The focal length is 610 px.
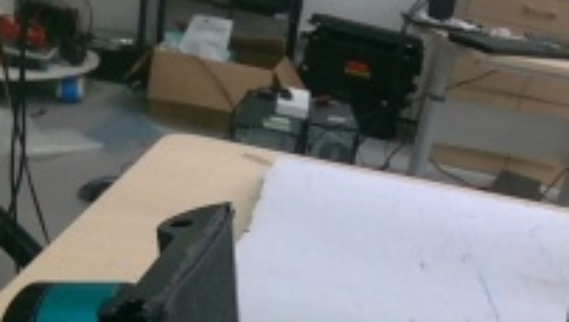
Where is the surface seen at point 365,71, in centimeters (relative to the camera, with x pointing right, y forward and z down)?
(36.6, 273.3, -39.4)

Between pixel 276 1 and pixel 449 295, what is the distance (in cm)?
284.7

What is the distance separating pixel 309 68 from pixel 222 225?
109.66 inches

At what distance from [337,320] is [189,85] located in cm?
240.6

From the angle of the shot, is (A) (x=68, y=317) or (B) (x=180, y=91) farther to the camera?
(B) (x=180, y=91)

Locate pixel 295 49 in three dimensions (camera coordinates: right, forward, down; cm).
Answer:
(6.2, 302.8, -53.6)

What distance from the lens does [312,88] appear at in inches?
113.08

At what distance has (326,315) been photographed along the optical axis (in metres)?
0.271

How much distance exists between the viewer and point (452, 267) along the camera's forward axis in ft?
1.091

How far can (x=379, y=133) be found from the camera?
2.802 metres

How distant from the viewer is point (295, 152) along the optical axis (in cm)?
160.1

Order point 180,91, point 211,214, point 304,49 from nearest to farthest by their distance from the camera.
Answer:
point 211,214 < point 180,91 < point 304,49

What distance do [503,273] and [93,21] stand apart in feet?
10.444

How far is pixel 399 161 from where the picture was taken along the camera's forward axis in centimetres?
267.9

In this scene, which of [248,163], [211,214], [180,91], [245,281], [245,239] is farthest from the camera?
[180,91]

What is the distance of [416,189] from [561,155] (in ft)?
5.925

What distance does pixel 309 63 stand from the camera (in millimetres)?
2838

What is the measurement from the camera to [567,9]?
2467mm

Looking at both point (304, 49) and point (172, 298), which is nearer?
point (172, 298)

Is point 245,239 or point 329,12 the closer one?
point 245,239

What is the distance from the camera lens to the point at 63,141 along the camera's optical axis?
89.33 inches

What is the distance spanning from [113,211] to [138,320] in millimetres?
326

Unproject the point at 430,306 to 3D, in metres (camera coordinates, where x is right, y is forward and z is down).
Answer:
(0.072, 0.290, 0.072)
